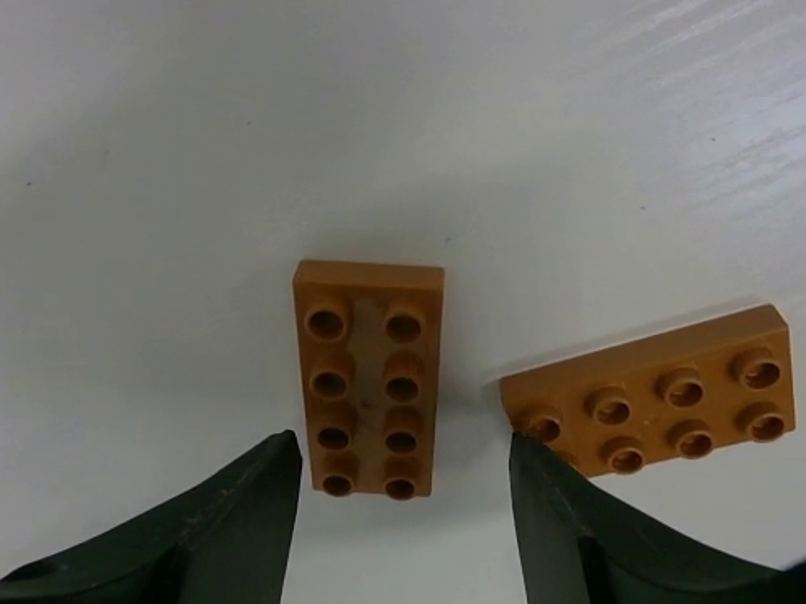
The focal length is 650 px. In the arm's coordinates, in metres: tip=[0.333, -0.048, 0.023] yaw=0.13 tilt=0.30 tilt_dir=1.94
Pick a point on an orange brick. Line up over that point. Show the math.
Orange brick: pixel (368, 317)
Where the gripper would land: (404, 434)
Offset right in the picture: about -0.007 m
Offset up in the picture: about 0.030 m
Picture right, in the arm's axes = (cos(yaw), sin(yaw)) = (cos(0.13), sin(0.13)) = (0.992, 0.130)
Picture up, in the arm's axes = (-sin(yaw), cos(yaw)) = (-0.130, 0.992)
Move = offset right * picture right + offset up * picture up = -0.007 * (0.992, 0.130) + 0.030 * (-0.130, 0.992) = (-0.011, 0.029) m
Target = tip + move = (0.333, -0.048) + (-0.011, 0.029) = (0.322, -0.019) m
Distance to move = sqrt((-0.011)^2 + 0.029^2) = 0.031 m
Lined up to begin with (within 0.02 m)? 0.031 >= 0.02, so no
